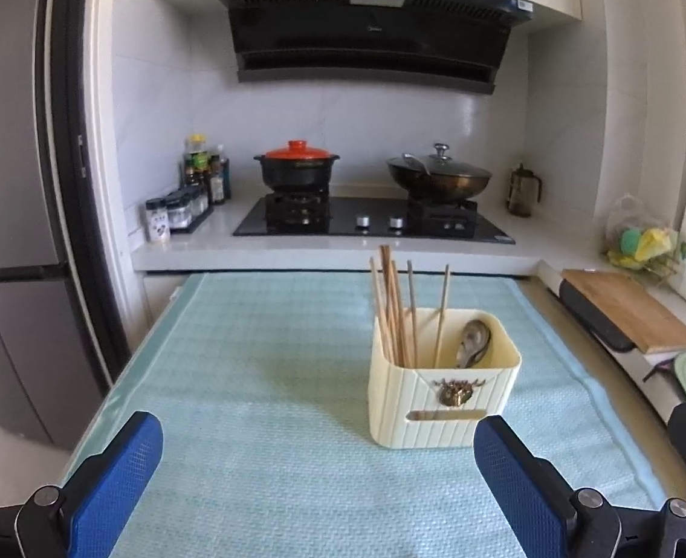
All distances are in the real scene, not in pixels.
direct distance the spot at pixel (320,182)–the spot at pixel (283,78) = 42.1 centimetres
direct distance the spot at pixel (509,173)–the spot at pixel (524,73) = 42.3 centimetres
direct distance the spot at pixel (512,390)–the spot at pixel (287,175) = 78.9 centimetres
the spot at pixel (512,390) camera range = 50.7 centimetres
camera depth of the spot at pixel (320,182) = 105.1 centimetres
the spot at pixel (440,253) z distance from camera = 85.2 centimetres
